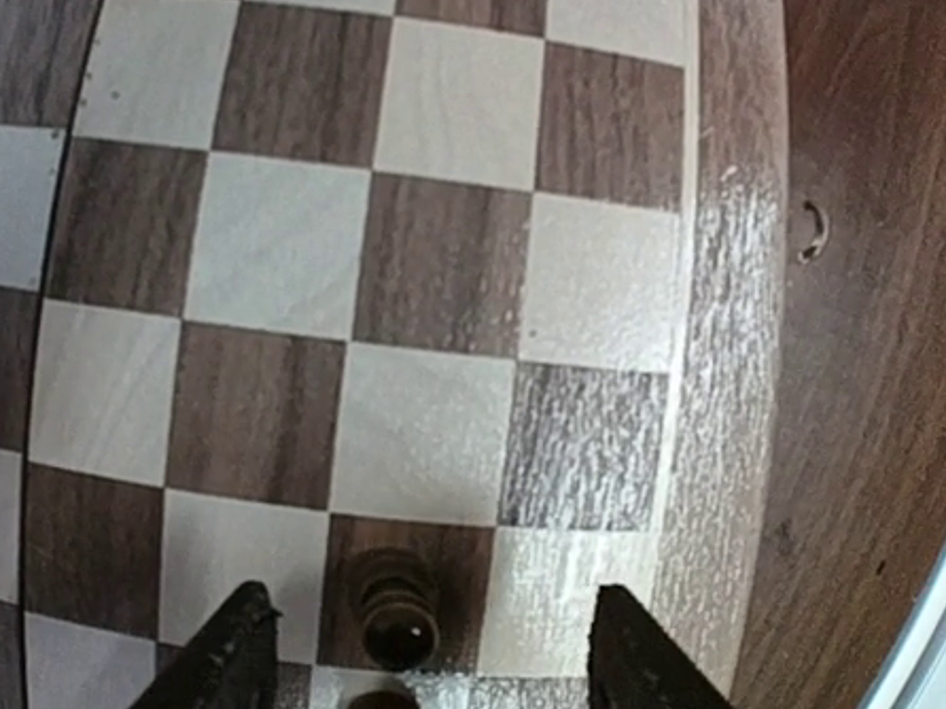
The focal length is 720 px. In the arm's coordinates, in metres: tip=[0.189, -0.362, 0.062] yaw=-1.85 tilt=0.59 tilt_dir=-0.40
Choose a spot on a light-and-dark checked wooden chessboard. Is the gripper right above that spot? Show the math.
Light-and-dark checked wooden chessboard: at (259, 156)
Where the gripper would land: (432, 614)
Offset right in the image ≈ -0.029 m
Offset up in the image ≈ 0.074 m
Image right, in the arm's axes = (cos(yaw), sin(yaw)) = (cos(-1.85), sin(-1.85)) = (-0.276, -0.961)
Image up, in the arm's axes = (-sin(yaw), cos(yaw)) = (0.961, -0.276)
Move = offset right × image right + offset up × image up = -0.029 × (-0.276, -0.961) + 0.074 × (0.961, -0.276) = (0.079, 0.007) m
New position = tip + move = (0.189, -0.362) + (0.079, 0.007) = (0.268, -0.355) m
Distance to move = √(0.079² + 0.007²) = 0.079 m
Lined up (within 0.02 m)? 0.079 ≥ 0.02, so no
